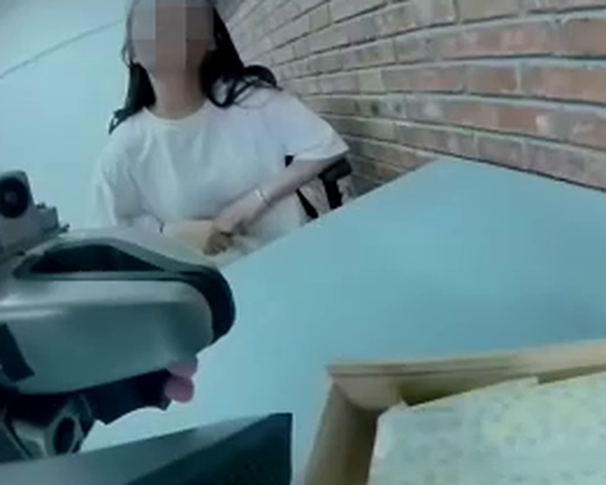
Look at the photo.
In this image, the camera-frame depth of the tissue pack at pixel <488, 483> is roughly five inches.
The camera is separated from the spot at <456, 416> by six inches.
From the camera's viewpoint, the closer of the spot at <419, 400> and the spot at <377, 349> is the spot at <419, 400>.
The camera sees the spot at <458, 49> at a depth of twenty inches.
